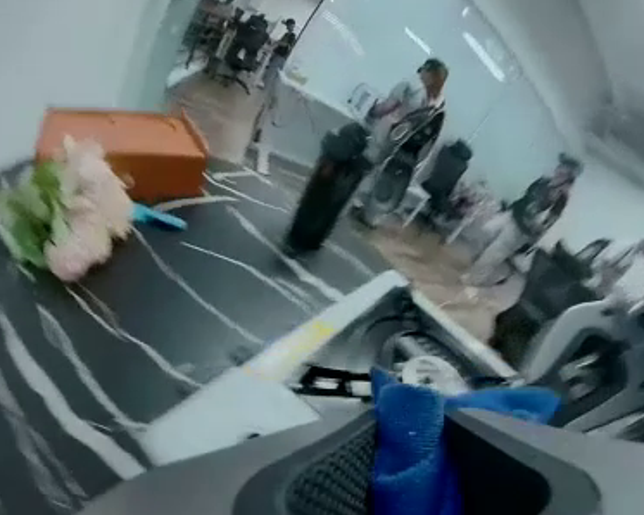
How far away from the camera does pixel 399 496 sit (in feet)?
0.22

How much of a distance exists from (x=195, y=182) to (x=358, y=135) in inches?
10.51

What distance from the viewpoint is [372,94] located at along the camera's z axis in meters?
1.95

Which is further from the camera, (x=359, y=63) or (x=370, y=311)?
(x=359, y=63)

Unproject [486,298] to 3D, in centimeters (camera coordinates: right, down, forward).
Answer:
(163.9, 40.9, 226.0)

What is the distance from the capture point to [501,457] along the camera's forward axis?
0.161 feet

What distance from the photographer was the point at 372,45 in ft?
6.73

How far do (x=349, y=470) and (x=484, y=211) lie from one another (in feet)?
10.91

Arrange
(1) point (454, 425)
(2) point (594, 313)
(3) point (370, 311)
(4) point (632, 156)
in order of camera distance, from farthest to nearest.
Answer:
(4) point (632, 156), (3) point (370, 311), (2) point (594, 313), (1) point (454, 425)

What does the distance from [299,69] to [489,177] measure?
260.9 centimetres

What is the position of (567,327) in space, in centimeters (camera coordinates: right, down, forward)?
(18.3, 5.3, 13.7)

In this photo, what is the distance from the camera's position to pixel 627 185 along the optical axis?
1865mm

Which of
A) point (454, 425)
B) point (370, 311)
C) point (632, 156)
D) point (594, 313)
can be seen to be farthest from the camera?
point (632, 156)

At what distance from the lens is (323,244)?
498mm

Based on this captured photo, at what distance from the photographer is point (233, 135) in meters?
2.68

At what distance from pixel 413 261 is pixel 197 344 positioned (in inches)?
84.59

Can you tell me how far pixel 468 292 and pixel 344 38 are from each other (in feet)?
8.65

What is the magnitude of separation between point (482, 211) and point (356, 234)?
112.07 inches

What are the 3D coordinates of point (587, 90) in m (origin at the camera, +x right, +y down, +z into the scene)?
(3.180, -2.342, 1.917)

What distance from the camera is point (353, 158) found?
35.8 centimetres

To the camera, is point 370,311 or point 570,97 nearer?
point 370,311

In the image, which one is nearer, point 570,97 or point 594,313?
point 594,313

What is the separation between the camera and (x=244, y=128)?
9.619ft
